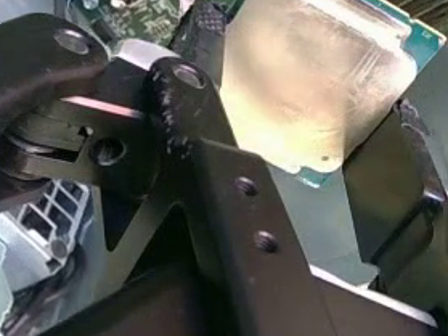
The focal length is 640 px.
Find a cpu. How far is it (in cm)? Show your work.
Position in the image: (317, 87)
Edge pixels: (235, 3), (380, 121)
Apparent size = √((380 - 235)² + (121 - 3)²) = 187 px
Real size ≈ 4.4 cm
Distance = focal length × real size / apparent size = 640 × 4.4 / 187 = 15.1 cm
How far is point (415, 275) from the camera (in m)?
0.112
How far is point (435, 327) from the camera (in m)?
0.091
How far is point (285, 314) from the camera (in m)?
0.069
